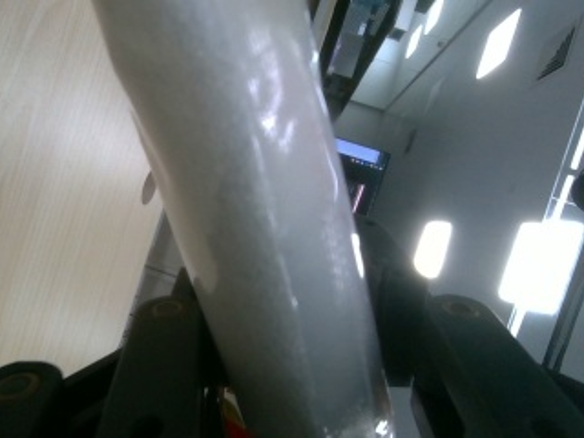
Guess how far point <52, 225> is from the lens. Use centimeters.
About 29.4 cm

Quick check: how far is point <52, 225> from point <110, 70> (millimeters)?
About 133 mm

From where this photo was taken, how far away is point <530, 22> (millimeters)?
About 3459 mm

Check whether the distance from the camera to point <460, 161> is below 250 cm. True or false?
False

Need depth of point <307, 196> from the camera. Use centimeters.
About 6.2 cm

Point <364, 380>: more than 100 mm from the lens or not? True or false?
False

